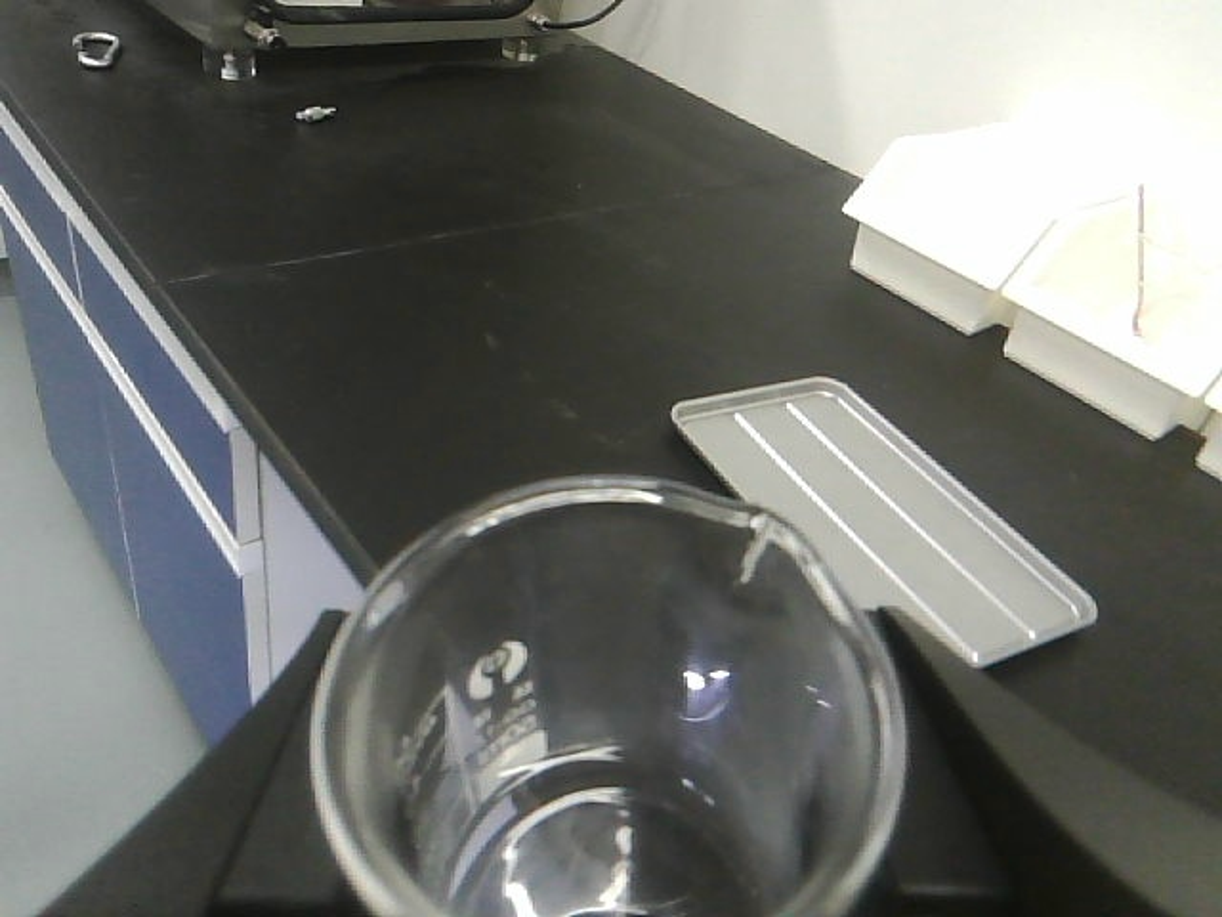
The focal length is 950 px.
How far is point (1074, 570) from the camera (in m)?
0.565
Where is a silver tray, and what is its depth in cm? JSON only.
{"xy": [909, 543], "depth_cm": 55.0}
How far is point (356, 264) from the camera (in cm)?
72.7
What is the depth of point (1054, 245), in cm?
72.7
